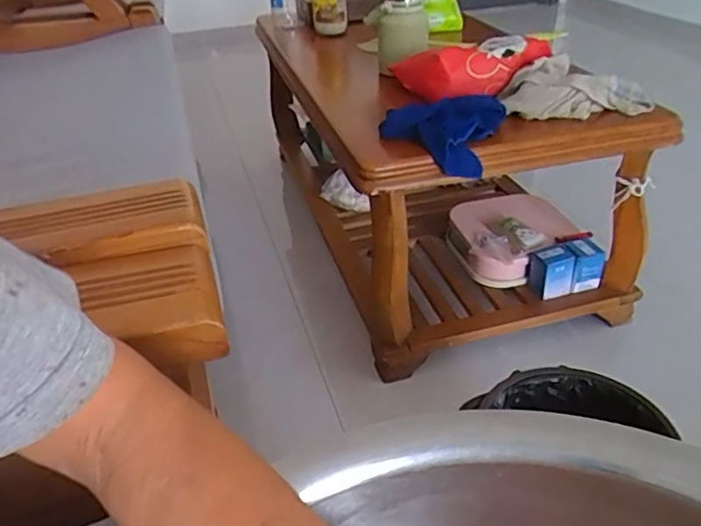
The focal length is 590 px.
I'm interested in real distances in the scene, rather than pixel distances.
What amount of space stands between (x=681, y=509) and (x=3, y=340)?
0.33 metres

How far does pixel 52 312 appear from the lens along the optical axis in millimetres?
232

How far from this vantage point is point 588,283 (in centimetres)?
114.0

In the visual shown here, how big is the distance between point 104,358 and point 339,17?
4.730 ft

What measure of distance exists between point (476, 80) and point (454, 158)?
0.723ft

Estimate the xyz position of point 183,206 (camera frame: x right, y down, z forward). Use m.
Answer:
(-0.151, -0.051, 0.541)

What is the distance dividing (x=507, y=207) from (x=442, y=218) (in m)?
0.19

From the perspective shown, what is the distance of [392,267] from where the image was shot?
1005 millimetres

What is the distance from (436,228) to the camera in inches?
56.92

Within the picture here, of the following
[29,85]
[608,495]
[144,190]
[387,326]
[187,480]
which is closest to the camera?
[187,480]

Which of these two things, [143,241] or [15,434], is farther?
[143,241]

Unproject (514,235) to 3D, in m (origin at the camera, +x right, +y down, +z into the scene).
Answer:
(0.332, -0.055, 1.191)

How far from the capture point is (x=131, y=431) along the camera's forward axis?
267mm

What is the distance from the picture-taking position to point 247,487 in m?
0.27

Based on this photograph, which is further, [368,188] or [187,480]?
[368,188]

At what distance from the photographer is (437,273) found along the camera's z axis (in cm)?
127.2

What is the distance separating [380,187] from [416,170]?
6.0 cm

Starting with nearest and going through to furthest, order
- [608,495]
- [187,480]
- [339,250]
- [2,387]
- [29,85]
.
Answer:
[2,387] → [187,480] → [608,495] → [339,250] → [29,85]

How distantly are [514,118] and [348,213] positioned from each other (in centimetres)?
57.3

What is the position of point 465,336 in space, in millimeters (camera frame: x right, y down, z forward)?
(213, 137, 1087)

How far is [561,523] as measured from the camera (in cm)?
33.0

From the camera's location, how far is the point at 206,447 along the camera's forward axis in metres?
0.27

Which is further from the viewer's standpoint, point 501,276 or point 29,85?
point 29,85
